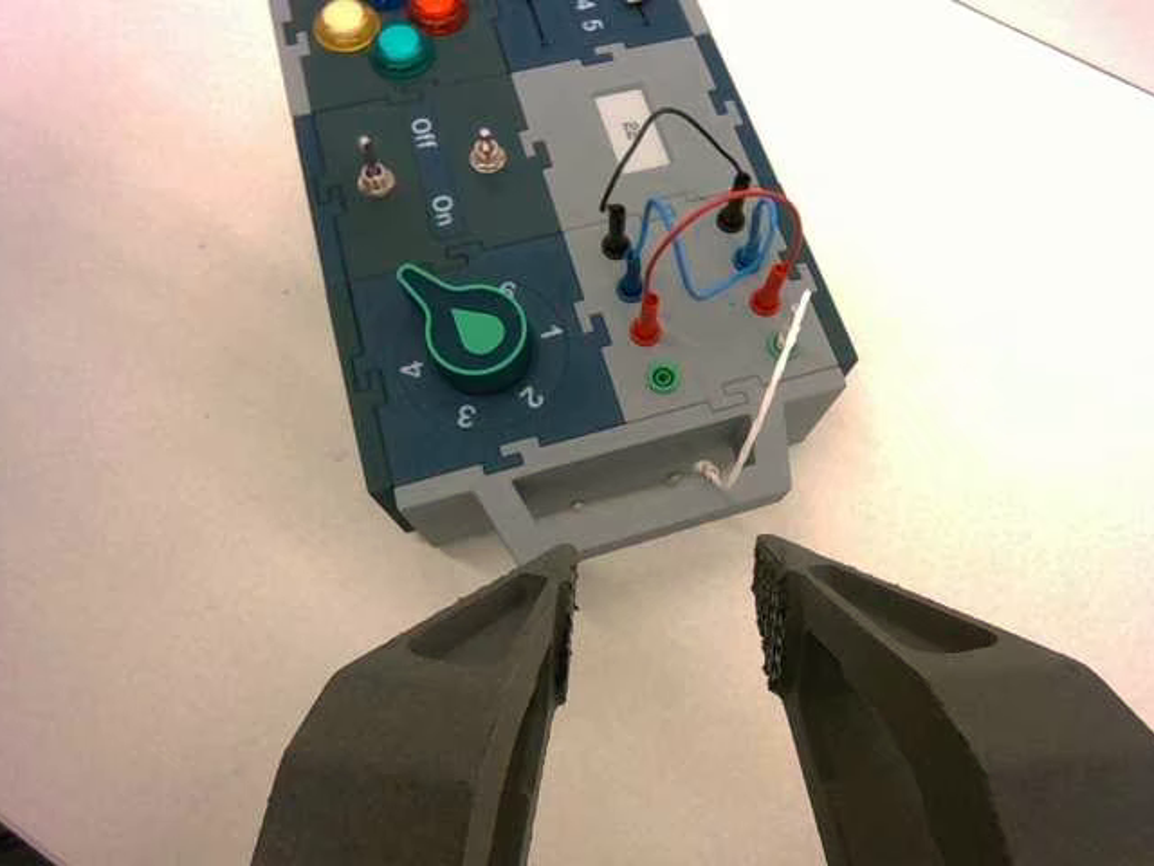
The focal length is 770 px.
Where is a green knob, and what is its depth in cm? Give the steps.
Position in the image: (476, 316)
Opposite edges: (426, 338), (514, 301)
Apparent span = sqrt((514 - 426)**2 + (338 - 301)**2) = 95 px
Real span ~ 3.9 cm
Depth = focal length * real span / apparent span = 770 * 3.9 / 95 = 31.6 cm
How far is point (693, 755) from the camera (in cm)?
36.1
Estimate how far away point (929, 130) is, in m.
0.492
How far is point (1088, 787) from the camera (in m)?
0.070
